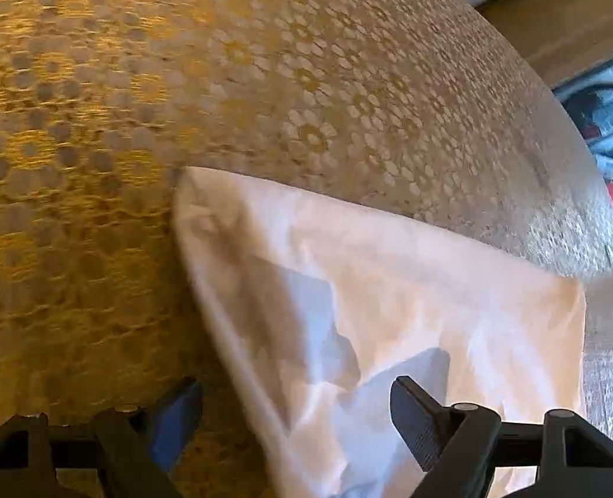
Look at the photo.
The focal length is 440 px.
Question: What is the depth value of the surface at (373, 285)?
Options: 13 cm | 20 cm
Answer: 20 cm

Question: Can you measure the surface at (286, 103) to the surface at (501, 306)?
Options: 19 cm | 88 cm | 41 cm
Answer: 19 cm

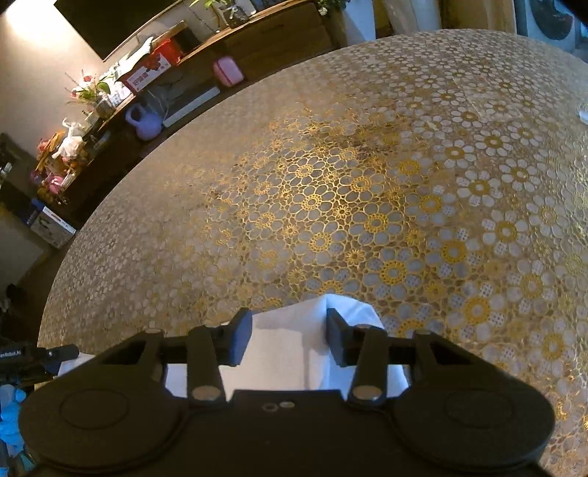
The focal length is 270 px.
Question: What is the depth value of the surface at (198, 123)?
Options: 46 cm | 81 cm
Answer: 46 cm

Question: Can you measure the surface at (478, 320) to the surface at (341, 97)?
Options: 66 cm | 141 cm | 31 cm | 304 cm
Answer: 31 cm

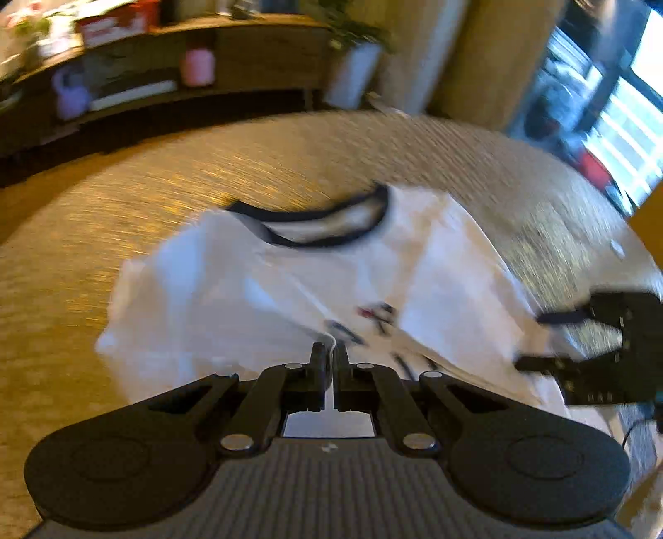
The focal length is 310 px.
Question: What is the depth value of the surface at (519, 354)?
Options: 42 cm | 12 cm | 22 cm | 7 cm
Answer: 22 cm

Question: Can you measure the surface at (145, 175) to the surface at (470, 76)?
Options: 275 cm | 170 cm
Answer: 170 cm

